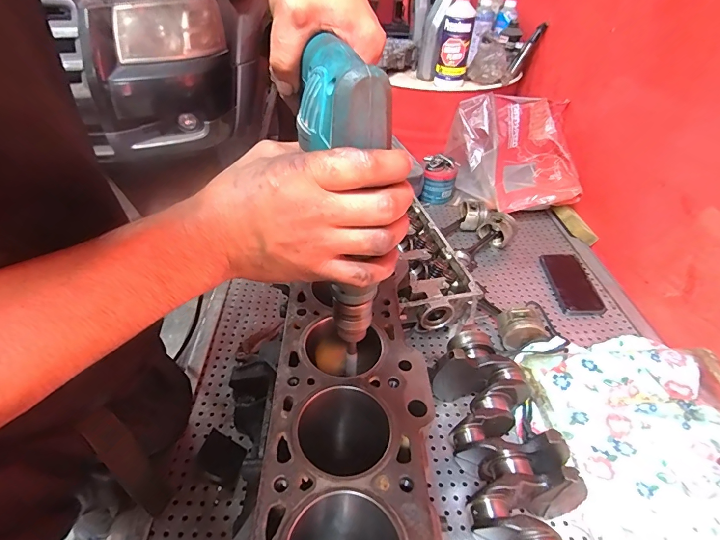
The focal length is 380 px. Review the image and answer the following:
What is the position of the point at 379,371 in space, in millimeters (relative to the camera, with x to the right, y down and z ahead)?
(17, 90, 344)

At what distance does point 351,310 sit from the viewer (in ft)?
1.003

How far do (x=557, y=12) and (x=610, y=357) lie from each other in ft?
3.140

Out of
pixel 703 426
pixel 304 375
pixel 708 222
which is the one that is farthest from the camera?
pixel 708 222

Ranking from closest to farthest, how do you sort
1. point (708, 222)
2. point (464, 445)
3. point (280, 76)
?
point (280, 76) → point (464, 445) → point (708, 222)

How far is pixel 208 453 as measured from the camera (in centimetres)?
51.0

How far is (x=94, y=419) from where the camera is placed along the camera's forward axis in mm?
288

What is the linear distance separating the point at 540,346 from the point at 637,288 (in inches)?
11.89

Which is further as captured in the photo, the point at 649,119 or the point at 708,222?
the point at 649,119

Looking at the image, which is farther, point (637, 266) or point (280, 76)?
point (637, 266)

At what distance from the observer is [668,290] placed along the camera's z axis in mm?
717

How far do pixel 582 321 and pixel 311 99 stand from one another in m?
0.690

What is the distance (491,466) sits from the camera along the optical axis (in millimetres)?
489

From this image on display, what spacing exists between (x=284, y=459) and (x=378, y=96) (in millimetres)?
253

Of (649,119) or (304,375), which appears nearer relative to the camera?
(304,375)

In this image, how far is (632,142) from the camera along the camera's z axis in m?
0.816

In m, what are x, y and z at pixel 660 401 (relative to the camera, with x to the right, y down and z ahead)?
(0.442, 0.193, 0.582)

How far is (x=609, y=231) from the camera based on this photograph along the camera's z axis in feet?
2.880

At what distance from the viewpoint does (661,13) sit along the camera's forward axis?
2.402 ft

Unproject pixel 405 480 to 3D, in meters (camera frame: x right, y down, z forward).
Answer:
(0.032, 0.149, 0.279)

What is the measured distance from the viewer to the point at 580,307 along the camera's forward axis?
74.1cm
